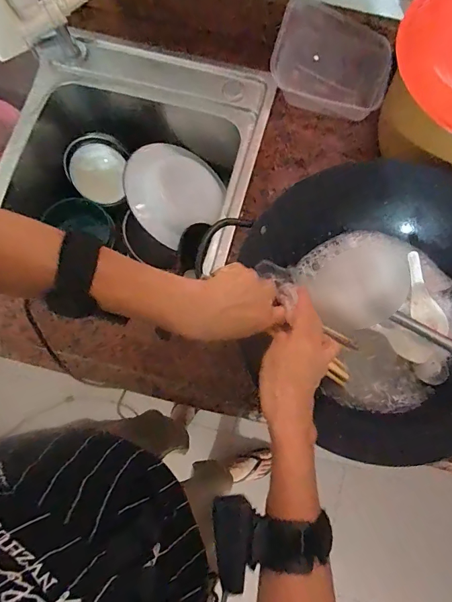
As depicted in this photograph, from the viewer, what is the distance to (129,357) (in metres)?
0.54

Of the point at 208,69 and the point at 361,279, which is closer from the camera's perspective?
the point at 361,279

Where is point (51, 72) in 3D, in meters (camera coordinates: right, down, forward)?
(-0.273, -0.366, 0.683)

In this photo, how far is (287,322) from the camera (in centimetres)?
40.5

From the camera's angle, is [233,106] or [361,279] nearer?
[361,279]

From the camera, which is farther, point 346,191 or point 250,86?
point 250,86

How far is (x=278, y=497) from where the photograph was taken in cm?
29.7

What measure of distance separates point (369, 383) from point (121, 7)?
0.69m

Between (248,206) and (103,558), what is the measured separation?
47.1 centimetres

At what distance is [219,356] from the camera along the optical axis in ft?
1.68

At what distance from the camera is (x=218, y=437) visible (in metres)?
1.19

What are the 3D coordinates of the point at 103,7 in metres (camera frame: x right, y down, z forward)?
(-0.184, -0.460, 0.661)

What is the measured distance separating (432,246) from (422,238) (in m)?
0.02

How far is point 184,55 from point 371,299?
0.49 m

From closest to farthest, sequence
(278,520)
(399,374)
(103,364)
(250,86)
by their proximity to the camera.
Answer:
(278,520), (399,374), (103,364), (250,86)

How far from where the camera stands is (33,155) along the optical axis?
2.433 feet

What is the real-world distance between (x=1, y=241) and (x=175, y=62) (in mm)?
513

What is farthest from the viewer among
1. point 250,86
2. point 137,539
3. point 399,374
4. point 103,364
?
point 250,86

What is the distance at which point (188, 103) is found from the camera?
0.65 meters

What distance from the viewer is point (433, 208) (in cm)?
47.2

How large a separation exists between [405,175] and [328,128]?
18.6 centimetres

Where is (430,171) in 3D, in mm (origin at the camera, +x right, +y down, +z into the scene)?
(258, -161, 450)

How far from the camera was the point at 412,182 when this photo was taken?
46.2cm
